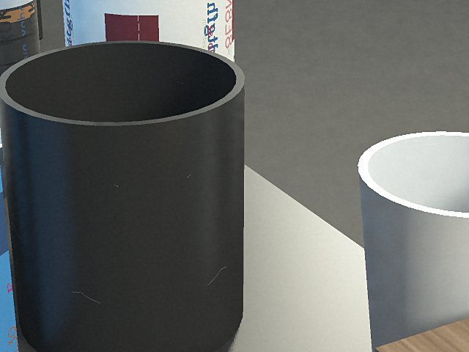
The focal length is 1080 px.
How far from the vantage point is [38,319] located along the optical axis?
39.1 cm

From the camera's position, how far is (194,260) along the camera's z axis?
377mm

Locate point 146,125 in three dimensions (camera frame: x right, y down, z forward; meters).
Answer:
(-0.028, -0.016, 0.347)

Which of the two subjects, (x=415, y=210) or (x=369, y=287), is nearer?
(x=415, y=210)

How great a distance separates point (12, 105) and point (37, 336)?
0.089 metres

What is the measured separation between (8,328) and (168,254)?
0.217 ft

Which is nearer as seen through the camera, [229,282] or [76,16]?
[229,282]

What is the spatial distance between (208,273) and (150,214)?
0.037 m

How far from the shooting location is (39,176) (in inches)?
14.24

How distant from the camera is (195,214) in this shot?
0.369 meters

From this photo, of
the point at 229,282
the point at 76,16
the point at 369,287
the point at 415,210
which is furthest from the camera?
the point at 76,16

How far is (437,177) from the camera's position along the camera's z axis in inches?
14.90

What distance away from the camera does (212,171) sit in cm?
36.9

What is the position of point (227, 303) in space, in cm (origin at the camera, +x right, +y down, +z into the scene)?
(-0.3, 4.7, 39.9)

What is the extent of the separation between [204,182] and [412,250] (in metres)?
0.077

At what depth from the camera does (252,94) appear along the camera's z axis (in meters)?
2.356

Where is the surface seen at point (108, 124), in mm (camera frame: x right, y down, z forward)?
(-40, -17, 347)

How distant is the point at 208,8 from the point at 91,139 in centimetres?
13.0

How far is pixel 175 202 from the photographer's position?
0.363 m

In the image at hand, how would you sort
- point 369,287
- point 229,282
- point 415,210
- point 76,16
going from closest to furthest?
point 415,210 → point 369,287 → point 229,282 → point 76,16

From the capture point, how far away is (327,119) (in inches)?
87.82

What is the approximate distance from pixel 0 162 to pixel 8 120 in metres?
0.104

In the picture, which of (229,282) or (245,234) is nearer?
(229,282)
